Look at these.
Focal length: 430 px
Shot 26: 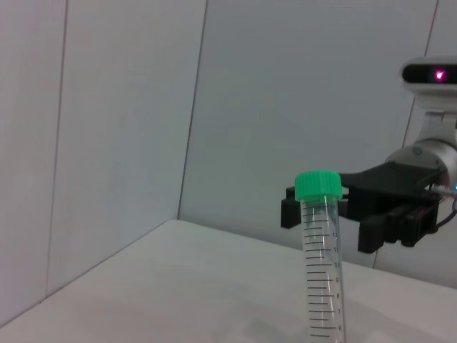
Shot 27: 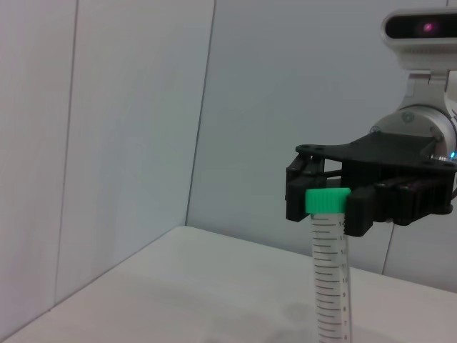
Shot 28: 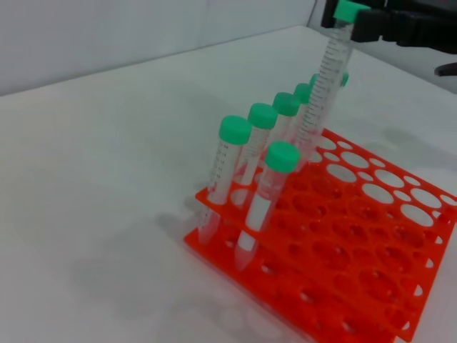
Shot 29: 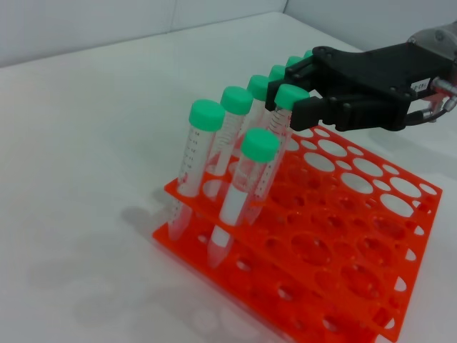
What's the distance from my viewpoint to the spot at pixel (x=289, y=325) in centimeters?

approx. 29 centimeters

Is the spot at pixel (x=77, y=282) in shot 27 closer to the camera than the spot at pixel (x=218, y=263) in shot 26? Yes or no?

yes

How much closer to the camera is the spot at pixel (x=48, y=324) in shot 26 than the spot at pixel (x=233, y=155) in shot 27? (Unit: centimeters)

37 centimeters

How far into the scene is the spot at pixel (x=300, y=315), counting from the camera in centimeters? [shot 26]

approx. 59 centimeters

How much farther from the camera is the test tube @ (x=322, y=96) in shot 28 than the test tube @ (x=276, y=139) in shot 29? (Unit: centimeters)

10 centimeters

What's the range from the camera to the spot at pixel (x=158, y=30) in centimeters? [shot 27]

approx. 63 centimeters

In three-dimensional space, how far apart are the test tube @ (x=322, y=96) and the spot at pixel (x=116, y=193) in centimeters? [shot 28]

approx. 19 centimeters

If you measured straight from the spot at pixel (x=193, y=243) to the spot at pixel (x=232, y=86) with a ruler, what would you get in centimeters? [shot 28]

approx. 33 centimeters

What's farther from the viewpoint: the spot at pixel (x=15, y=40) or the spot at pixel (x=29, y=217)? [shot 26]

the spot at pixel (x=29, y=217)

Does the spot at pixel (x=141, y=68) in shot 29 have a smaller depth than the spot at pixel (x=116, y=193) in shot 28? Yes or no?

no

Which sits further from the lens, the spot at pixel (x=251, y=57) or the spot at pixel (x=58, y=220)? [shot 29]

the spot at pixel (x=251, y=57)

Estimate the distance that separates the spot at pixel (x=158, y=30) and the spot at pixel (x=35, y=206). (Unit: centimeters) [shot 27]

approx. 31 centimeters

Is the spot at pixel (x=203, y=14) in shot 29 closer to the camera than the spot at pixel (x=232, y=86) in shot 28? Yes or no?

no

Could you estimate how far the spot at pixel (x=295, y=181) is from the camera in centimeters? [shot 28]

approx. 38 centimeters

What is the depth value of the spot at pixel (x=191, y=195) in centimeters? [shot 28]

approx. 40 centimeters

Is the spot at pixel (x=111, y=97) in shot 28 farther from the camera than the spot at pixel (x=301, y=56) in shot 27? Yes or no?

no

